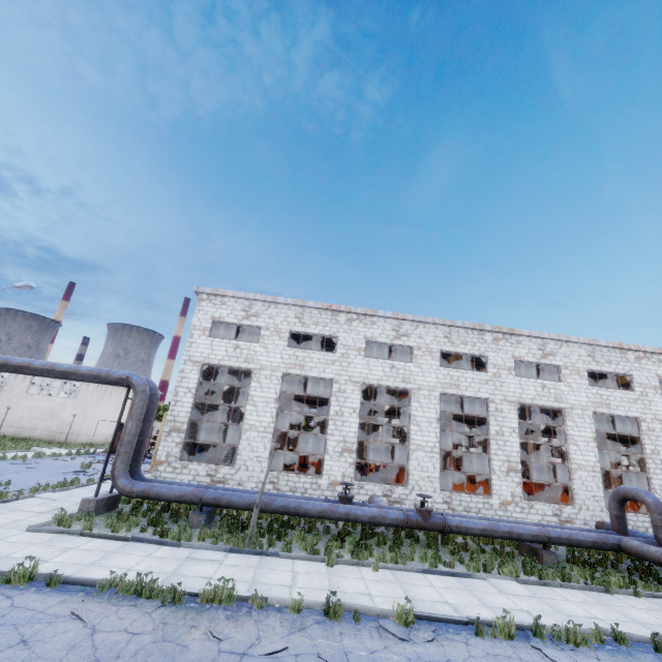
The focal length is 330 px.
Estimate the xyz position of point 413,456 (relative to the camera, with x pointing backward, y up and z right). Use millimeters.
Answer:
(-17672, -6710, 4390)

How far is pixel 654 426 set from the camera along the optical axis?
19.2 meters

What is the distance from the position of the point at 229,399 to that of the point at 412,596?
23.2 metres

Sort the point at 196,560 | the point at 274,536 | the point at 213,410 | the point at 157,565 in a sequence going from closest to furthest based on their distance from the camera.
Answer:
the point at 157,565 → the point at 196,560 → the point at 274,536 → the point at 213,410

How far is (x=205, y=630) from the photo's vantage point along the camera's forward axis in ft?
19.9

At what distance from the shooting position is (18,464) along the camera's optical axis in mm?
20922

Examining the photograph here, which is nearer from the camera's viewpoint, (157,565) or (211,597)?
(211,597)

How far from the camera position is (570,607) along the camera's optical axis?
29.7 ft

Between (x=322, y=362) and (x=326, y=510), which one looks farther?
(x=322, y=362)

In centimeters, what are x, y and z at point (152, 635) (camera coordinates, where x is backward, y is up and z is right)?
(-574, -528, -310)

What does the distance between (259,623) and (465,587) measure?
6.41 metres

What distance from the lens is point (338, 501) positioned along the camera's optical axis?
543 inches

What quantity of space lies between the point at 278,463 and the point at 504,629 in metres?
23.9

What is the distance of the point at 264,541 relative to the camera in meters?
11.6

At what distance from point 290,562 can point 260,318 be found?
12.6 metres

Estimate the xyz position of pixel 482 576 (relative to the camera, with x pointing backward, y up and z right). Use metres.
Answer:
(-10.40, -7.72, 4.76)

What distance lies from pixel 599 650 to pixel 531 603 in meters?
2.10

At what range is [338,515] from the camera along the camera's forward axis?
41.2ft

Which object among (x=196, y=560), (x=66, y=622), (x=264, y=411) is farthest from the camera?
(x=264, y=411)

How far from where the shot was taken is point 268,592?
7852mm

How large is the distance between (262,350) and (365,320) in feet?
20.8

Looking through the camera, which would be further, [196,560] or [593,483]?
[593,483]

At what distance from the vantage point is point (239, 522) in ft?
41.3
